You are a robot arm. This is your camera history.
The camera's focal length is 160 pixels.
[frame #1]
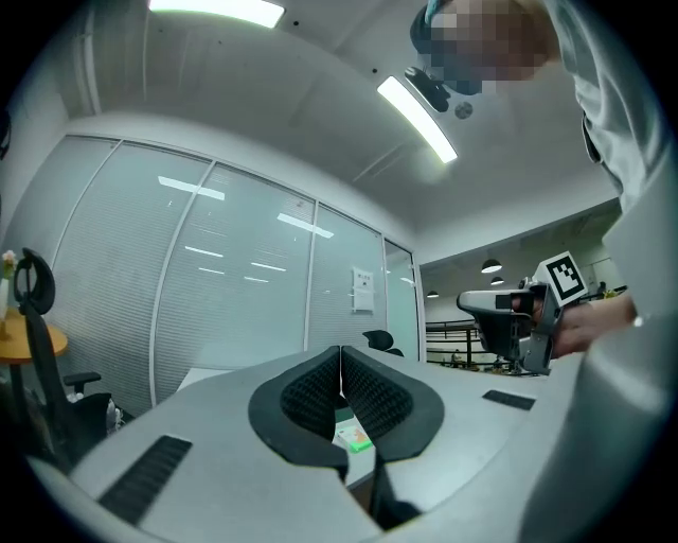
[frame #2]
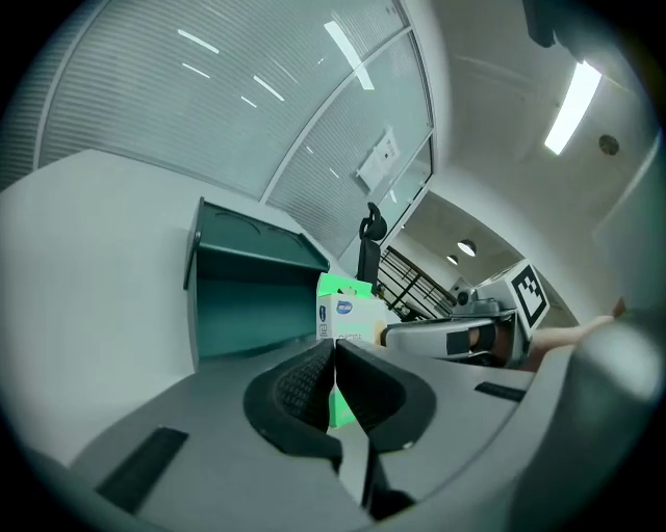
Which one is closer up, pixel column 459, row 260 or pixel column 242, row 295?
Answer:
Pixel column 242, row 295.
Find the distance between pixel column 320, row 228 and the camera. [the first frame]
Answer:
172 cm.
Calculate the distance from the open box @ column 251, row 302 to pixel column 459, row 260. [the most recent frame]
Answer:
481 cm.
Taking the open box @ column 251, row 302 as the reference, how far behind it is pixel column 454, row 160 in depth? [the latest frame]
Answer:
188 cm.
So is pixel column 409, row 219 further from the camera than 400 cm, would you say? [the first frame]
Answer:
No.
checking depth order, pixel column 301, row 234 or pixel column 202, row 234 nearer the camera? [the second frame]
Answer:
Pixel column 202, row 234.
